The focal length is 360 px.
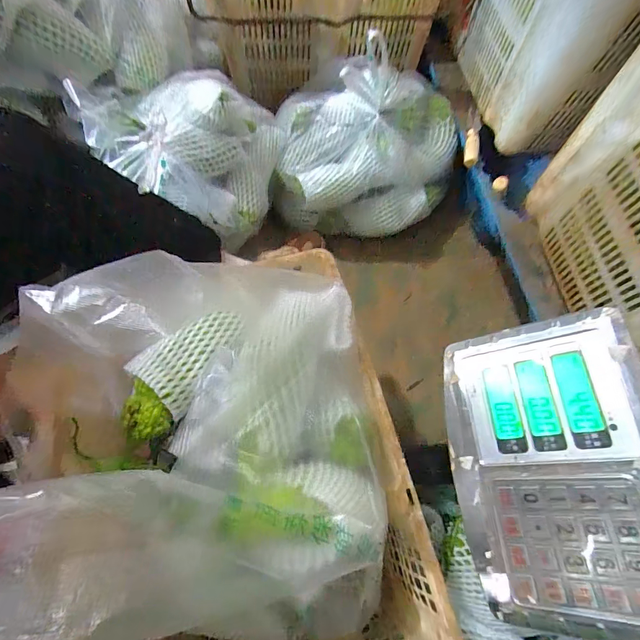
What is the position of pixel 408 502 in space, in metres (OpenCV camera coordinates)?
(0.093, 0.192, 0.385)

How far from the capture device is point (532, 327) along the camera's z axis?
347mm

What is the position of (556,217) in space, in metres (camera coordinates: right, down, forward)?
(0.369, -0.159, 0.569)

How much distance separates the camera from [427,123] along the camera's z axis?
27.03 inches

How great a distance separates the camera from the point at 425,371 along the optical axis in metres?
0.698

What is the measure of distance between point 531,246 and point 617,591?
52.3cm

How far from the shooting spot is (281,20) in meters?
0.630

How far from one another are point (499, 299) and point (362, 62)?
493mm

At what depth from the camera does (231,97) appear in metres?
0.566

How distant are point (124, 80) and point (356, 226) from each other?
46.9 cm

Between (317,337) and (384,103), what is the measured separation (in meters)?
0.495

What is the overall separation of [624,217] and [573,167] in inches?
4.59

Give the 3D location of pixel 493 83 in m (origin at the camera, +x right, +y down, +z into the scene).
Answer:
(0.320, -0.436, 0.673)

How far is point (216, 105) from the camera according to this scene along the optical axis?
1.831 ft

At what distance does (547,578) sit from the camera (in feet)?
0.945

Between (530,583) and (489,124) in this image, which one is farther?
(489,124)

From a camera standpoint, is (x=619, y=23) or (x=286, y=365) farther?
(x=619, y=23)

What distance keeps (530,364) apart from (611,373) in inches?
2.36

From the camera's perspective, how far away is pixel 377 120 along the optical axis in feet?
2.179

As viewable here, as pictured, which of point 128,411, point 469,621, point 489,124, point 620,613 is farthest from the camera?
point 489,124

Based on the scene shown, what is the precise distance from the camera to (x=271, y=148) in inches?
26.64

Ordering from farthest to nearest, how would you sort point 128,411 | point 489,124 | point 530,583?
point 489,124
point 128,411
point 530,583

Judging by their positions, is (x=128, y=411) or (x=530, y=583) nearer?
(x=530, y=583)
